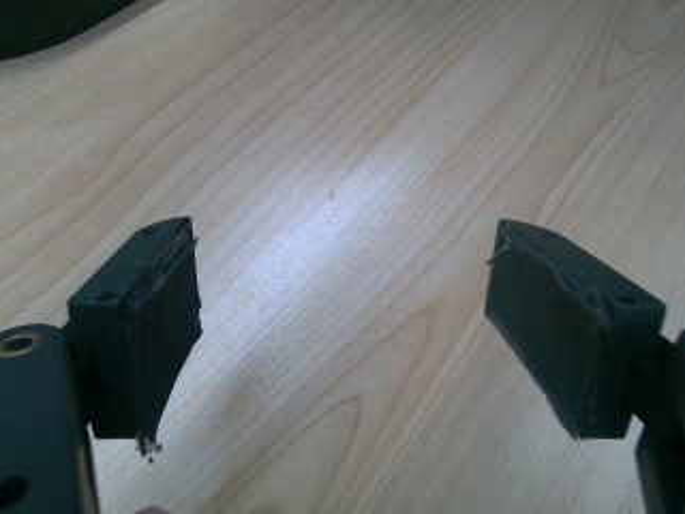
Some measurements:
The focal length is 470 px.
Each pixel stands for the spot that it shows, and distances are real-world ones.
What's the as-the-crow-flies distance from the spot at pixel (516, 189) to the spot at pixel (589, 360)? 11.8cm
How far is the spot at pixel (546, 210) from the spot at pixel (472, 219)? 3.1cm
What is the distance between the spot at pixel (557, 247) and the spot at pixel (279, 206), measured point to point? 10.1cm
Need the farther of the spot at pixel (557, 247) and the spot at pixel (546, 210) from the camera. the spot at pixel (546, 210)
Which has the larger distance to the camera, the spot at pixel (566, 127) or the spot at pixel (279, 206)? the spot at pixel (566, 127)
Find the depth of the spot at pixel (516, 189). 18.7cm
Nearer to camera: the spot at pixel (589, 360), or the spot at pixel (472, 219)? the spot at pixel (589, 360)
